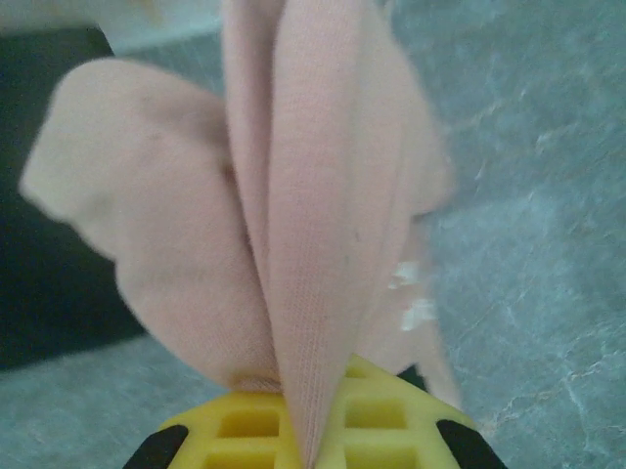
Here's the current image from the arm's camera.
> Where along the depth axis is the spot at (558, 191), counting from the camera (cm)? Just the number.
27.2
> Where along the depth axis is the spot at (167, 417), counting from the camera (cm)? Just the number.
27.5
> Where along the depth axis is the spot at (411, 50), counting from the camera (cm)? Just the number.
30.1
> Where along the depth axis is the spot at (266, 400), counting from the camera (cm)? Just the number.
7.4
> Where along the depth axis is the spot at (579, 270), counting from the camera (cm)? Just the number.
26.2
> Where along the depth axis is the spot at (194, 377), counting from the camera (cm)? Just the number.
27.8
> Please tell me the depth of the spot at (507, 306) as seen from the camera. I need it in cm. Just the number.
26.3
